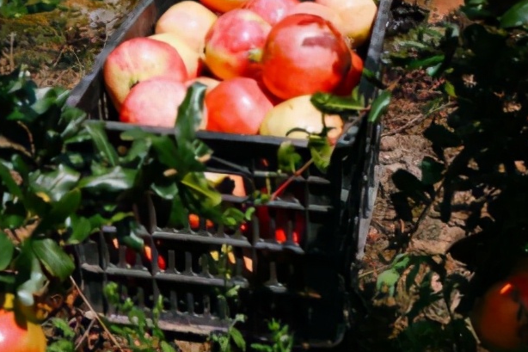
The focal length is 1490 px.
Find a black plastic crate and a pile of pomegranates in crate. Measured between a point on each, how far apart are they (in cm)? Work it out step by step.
Black plastic crate: at (262, 247), depth ≈ 151.4 cm
Pile of pomegranates in crate: at (244, 53), depth ≈ 168.3 cm
Gap across the image ≈ 19.4 cm
Depth gap = 168.3 − 151.4 = 16.9 cm
Total distance = √(gap across the image² + depth gap²) = √(19.4² + 16.9²) = 25.7 cm
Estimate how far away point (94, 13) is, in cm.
231.9
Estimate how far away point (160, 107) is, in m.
1.571
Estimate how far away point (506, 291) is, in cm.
137.2
